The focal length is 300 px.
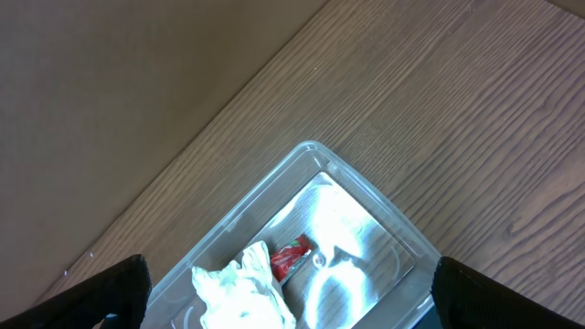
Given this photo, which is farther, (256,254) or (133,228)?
(133,228)

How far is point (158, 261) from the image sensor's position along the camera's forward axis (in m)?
0.42

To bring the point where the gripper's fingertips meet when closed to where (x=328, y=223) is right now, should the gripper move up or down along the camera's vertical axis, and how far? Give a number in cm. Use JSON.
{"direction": "down", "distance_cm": 4.1}

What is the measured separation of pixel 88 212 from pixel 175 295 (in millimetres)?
173

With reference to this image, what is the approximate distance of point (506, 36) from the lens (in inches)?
14.62

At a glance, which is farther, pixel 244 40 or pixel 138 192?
pixel 138 192

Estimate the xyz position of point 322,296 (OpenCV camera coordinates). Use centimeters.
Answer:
(3.9, 16.1, 35.7)

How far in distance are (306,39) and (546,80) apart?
0.31 meters

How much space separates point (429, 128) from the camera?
1.215 feet

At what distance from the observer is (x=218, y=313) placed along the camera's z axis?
335mm

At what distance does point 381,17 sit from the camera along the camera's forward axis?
0.42 meters

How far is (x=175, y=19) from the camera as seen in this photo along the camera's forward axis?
0.30m

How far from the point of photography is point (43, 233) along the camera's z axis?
0.37 metres

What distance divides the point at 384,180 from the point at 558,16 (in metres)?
0.29

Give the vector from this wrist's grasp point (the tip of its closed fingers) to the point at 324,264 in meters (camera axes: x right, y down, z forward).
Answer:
(0.043, 0.090, 0.269)

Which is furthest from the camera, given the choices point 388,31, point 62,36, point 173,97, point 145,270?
point 388,31

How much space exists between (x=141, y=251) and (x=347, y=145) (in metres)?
0.33

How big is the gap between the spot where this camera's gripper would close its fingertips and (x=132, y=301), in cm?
4.7

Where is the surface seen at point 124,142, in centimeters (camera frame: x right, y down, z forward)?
(-20.3, -2.6, 36.2)

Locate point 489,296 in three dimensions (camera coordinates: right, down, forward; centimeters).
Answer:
(4.7, 3.1, 6.9)

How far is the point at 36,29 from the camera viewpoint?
22.5 cm

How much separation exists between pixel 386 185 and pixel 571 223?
19.1 centimetres

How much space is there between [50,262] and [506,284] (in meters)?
0.58

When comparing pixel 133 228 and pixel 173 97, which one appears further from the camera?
pixel 133 228

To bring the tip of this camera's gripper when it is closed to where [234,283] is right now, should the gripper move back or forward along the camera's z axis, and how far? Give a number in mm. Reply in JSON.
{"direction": "forward", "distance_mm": 234}

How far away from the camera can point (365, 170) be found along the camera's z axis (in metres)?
0.38

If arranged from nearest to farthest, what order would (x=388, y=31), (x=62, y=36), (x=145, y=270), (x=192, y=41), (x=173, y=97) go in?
1. (x=145, y=270)
2. (x=62, y=36)
3. (x=192, y=41)
4. (x=173, y=97)
5. (x=388, y=31)
